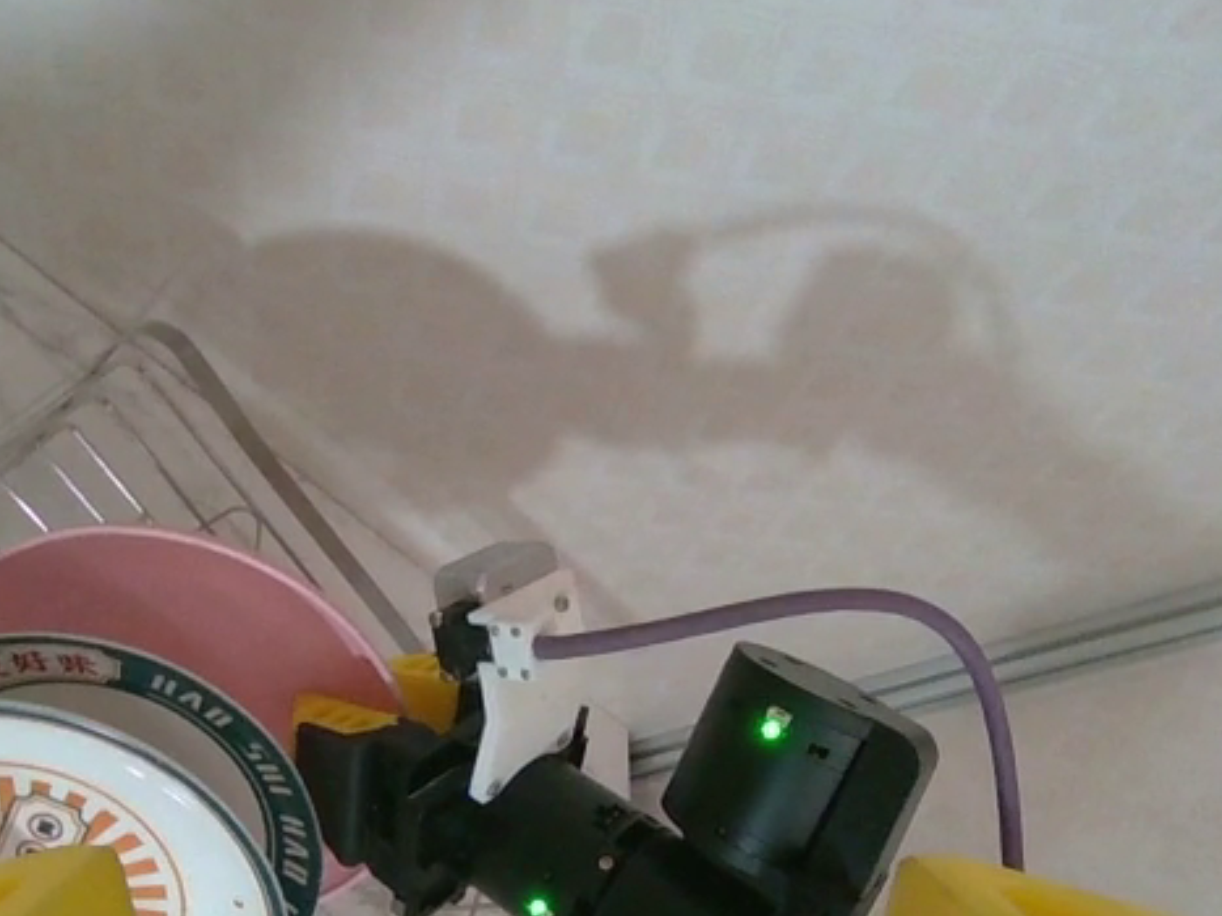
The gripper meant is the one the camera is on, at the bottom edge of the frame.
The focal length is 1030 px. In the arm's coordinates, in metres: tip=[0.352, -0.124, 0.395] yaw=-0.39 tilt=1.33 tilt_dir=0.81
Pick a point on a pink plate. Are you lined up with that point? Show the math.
Pink plate: pixel (197, 603)
Spot straight below the gripper: left of the picture
Error right in the picture ≈ 0.112 m
Error up in the picture ≈ 0.181 m
Picture right, in the arm's axes = (cos(yaw), sin(yaw)) = (cos(-0.39), sin(-0.39)) = (0.925, -0.380)
Picture up, in the arm's axes = (-sin(yaw), cos(yaw)) = (0.380, 0.925)
Move = error right × picture right + error up × picture up = 0.112 × (0.925, -0.380) + 0.181 × (0.380, 0.925) = (0.172, 0.125) m
Goal = tip + move = (0.352, -0.124) + (0.172, 0.125) = (0.524, 0.001) m
Length of the move = √(0.172² + 0.125²) = 0.213 m
Lined up (within 0.02 m)? 0.213 ≥ 0.02, so no
